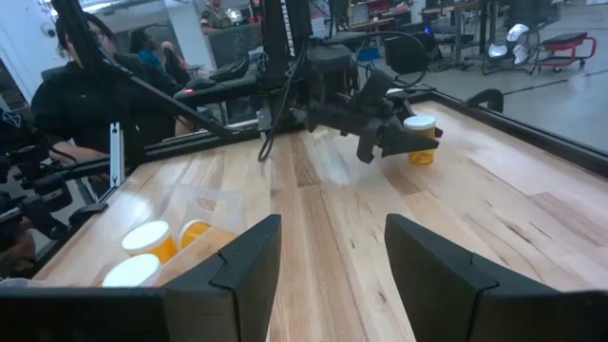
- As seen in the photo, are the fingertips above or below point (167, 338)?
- Above
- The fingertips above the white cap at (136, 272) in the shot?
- Yes
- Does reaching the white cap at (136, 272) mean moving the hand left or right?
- Left
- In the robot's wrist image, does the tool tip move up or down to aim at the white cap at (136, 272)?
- Down
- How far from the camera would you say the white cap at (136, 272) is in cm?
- 25.3 cm
